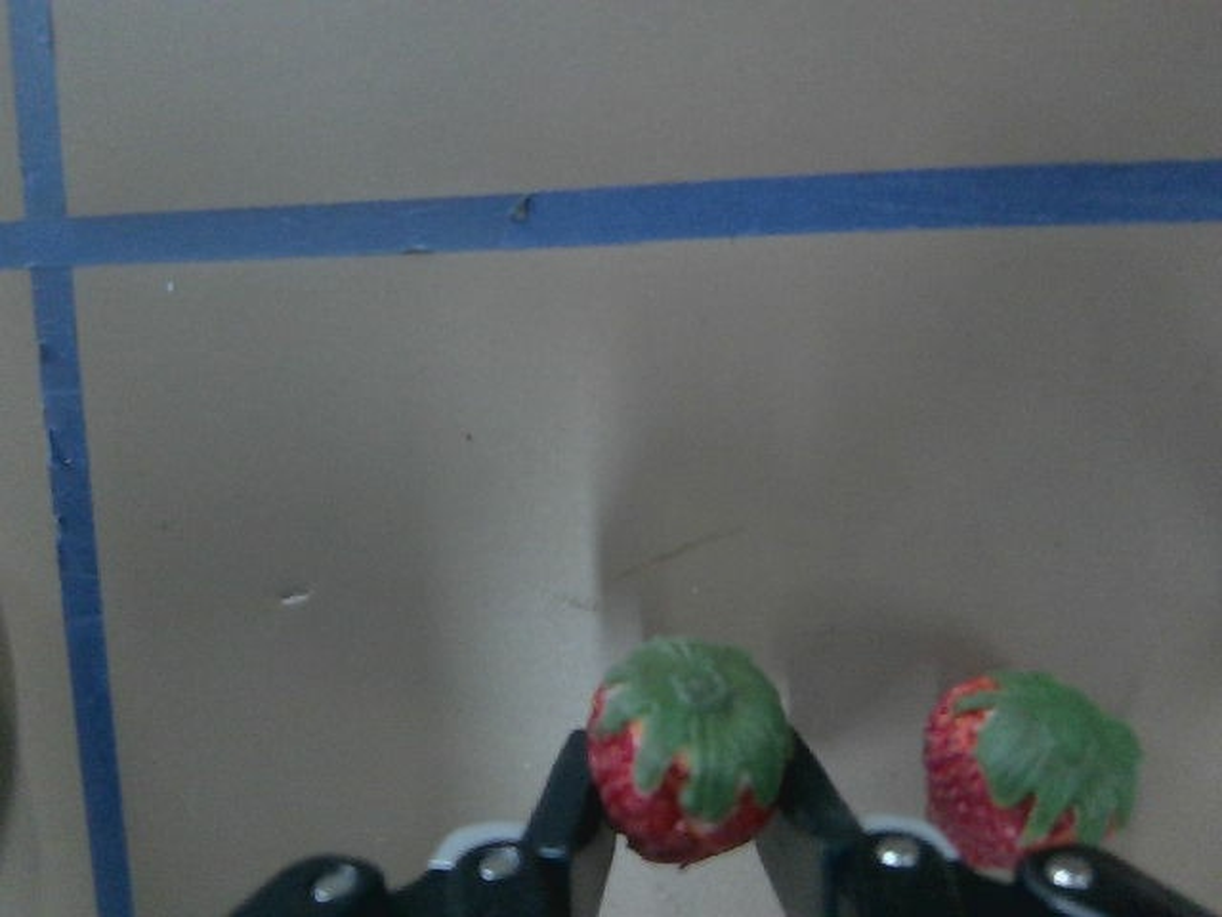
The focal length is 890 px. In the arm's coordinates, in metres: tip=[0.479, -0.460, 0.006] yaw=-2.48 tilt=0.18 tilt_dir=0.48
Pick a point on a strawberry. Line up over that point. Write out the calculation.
Strawberry: pixel (686, 755)
Where the gripper would land: (681, 780)
Offset right in the image ≈ 0.004 m
Offset up in the image ≈ 0.018 m
Image right, in the arm's axes = (cos(yaw), sin(yaw)) = (cos(-2.48), sin(-2.48)) = (-0.789, -0.614)
Image up, in the arm's axes = (-sin(yaw), cos(yaw)) = (0.614, -0.789)
Move = offset right × image right + offset up × image up = 0.004 × (-0.789, -0.614) + 0.018 × (0.614, -0.789) = (0.008, -0.017) m
New position = tip + move = (0.479, -0.460) + (0.008, -0.017) = (0.487, -0.477) m
Length of the move = √(0.008² + (-0.017)²) = 0.019 m
Lined up to begin with (within 0.02 m)? 0.019 < 0.02, so yes
